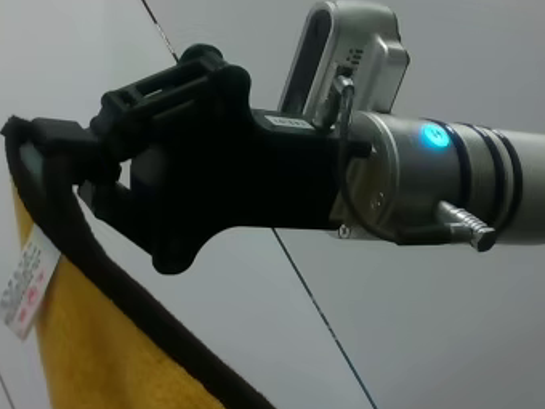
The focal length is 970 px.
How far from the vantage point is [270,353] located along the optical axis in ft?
2.612

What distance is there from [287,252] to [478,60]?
24.0 cm

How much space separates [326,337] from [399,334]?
64 mm

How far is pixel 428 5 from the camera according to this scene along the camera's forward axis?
0.845 meters

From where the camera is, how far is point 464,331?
835 mm

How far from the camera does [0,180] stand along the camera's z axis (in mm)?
700

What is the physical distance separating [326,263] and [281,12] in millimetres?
240

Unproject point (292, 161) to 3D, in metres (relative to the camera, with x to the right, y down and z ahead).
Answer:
(0.009, -0.019, 0.423)

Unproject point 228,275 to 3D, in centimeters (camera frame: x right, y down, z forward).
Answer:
(-3.7, 6.0, 82.0)

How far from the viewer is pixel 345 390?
0.834 meters

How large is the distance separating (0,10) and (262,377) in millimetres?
385

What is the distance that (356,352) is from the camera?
2.889 ft

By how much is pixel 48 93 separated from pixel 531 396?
465mm

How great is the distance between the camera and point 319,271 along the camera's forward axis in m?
0.896

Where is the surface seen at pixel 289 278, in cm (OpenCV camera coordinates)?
(1.5, 6.7, 88.0)

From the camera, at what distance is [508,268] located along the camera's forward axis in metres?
0.818

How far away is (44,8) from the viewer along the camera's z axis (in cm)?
88.3
